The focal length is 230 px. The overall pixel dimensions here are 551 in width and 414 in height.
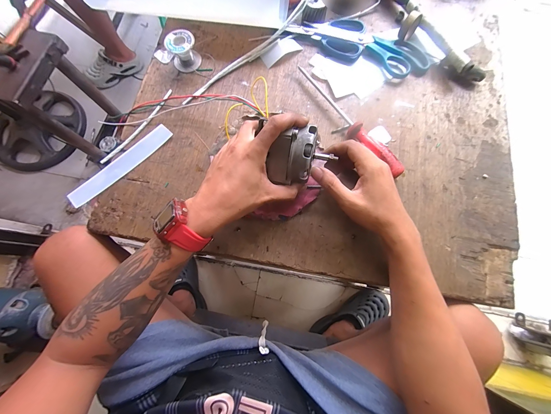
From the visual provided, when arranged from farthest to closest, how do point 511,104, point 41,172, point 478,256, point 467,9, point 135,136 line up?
point 511,104 → point 41,172 → point 467,9 → point 135,136 → point 478,256

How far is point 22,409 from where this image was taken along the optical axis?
206mm

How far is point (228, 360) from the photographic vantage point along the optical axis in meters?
0.40

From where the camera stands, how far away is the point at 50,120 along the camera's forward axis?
80.3 centimetres

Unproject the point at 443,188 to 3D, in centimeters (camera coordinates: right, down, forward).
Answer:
(26.6, -3.0, 37.0)

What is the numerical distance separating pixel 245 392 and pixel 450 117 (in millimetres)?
541

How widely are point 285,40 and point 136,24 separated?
1.35 meters

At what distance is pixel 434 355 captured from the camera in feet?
0.86

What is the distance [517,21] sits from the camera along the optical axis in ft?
4.83

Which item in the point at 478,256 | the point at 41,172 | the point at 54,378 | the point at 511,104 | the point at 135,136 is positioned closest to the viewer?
the point at 54,378

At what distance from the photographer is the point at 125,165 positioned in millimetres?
380

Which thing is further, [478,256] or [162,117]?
[162,117]

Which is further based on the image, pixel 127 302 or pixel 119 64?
pixel 119 64

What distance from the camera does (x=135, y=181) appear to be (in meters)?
0.38

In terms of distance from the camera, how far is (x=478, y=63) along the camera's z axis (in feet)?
1.43

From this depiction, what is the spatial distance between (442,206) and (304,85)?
12.13 inches

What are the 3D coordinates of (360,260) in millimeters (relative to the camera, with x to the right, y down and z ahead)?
(123, 78, 340)

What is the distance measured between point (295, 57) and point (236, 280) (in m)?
0.67

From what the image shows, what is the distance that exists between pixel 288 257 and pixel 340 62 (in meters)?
0.37

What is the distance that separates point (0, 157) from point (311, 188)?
5.192 feet

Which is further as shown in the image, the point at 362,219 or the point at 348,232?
the point at 348,232

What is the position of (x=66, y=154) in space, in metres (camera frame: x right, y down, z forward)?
(-1.004, -0.253, 1.126)

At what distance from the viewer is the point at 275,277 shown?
0.81 m
